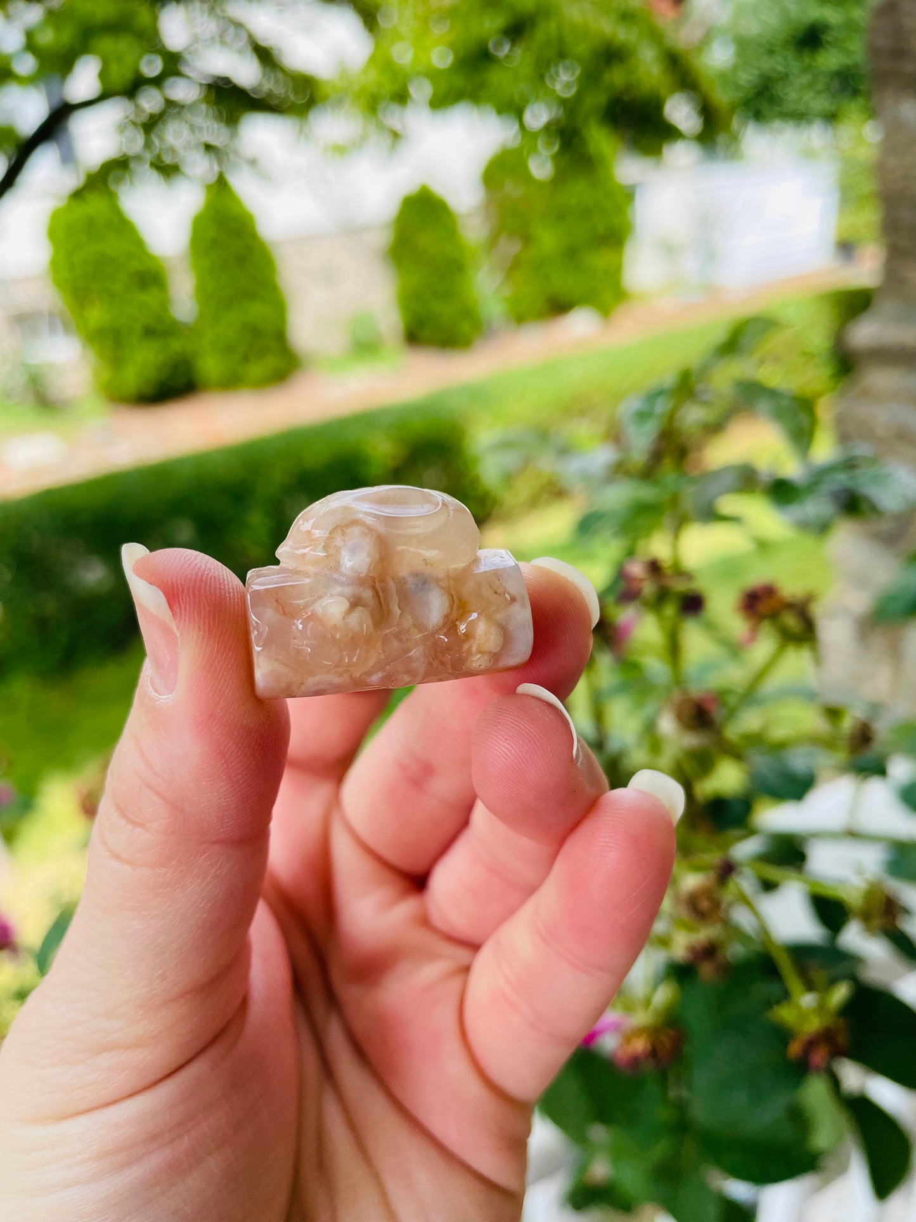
(1) Need depth of the green leaf at (744, 1077) from the camera. In inches, please.
Solution: It's about 10.4 inches away.
